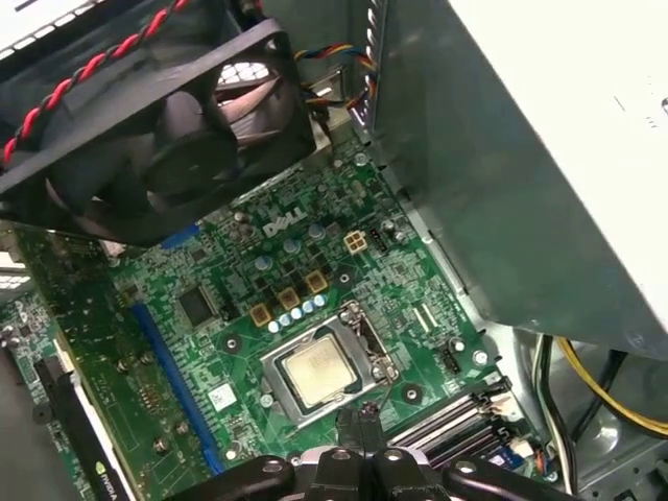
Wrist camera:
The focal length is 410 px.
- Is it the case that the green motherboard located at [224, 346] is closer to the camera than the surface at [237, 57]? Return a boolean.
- False
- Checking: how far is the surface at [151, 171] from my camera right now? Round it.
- Roughly 14 centimeters.
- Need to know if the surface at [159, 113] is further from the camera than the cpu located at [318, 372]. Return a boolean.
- False
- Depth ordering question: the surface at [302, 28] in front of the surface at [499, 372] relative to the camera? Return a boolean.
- True
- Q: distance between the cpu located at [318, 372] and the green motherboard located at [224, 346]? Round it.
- Roughly 6 centimeters.
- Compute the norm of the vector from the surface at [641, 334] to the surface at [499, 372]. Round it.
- Roughly 14 centimeters.
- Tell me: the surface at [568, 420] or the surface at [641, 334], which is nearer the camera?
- The surface at [641, 334].
